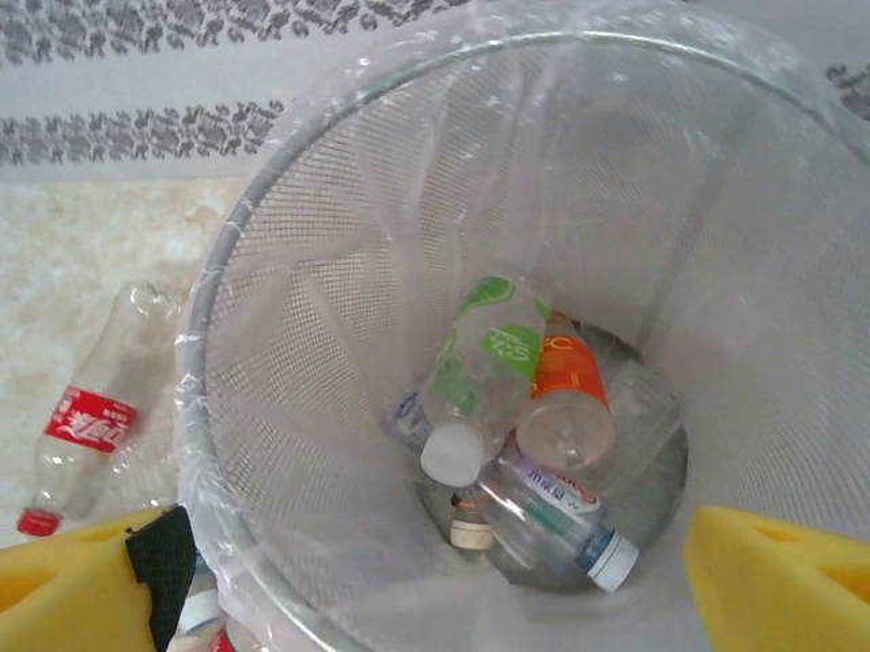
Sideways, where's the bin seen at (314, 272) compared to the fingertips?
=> 6.0 centimeters to the left
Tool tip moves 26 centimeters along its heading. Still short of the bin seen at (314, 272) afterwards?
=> No
